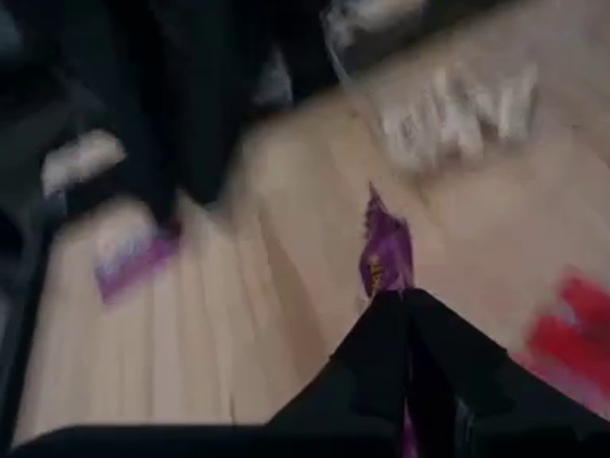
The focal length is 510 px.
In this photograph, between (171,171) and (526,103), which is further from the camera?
(526,103)

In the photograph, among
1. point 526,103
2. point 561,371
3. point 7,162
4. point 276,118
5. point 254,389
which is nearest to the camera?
point 561,371

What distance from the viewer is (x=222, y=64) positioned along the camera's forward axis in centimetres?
12.3

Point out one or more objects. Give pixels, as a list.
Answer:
- single purple packet (384, 251)

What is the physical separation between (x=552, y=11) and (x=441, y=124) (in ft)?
0.695

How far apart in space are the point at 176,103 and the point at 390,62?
1.609 ft

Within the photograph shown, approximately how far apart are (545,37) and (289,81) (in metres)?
0.282

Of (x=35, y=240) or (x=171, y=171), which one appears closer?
(x=171, y=171)

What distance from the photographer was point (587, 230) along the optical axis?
339mm

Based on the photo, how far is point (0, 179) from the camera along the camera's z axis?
9.172 feet

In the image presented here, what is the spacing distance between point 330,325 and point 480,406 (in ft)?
1.063

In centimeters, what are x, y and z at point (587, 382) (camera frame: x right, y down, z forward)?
(15.4, 8.4, 26.7)

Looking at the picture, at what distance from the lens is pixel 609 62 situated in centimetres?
43.2

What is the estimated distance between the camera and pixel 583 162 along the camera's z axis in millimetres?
377

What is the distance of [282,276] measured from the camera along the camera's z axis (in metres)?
0.432

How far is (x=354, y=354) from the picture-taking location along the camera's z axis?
75mm

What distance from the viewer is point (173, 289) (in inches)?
18.83

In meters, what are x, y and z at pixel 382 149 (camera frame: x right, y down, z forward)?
(0.074, -0.075, 0.482)
